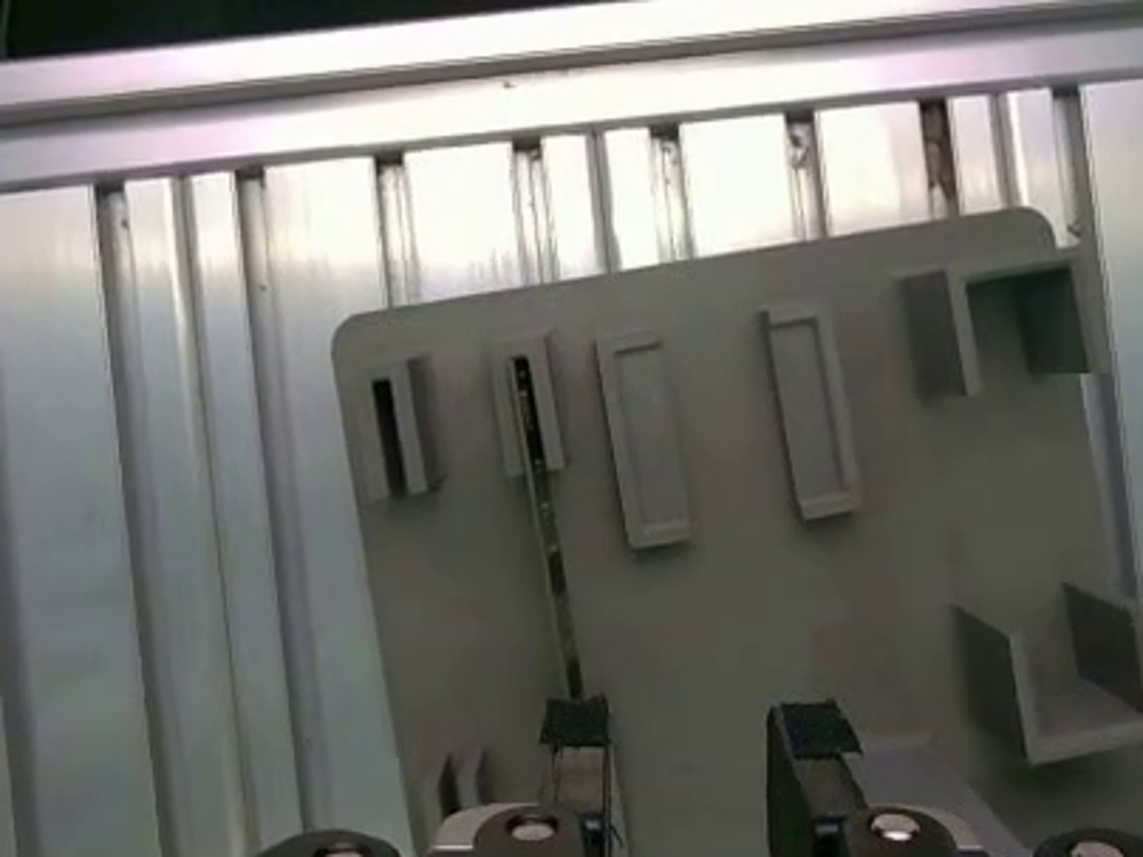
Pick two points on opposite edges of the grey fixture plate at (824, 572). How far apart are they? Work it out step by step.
Physical size: about 20.7 cm
Edges: (388, 676), (1111, 559)
Size in pixels = sqrt((1111 - 388)^2 + (676 - 559)^2) = 732 px
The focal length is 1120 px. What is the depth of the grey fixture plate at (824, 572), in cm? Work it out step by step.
Depth = focal length * physical size / size in pixels = 1120 * 20.7 / 732 = 31.7 cm
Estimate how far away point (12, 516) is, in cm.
31.4
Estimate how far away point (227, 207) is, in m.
0.320
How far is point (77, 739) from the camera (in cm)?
31.3
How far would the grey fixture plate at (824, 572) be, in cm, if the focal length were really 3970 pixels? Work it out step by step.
Depth = focal length * physical size / size in pixels = 3970 * 20.7 / 732 = 112.3 cm
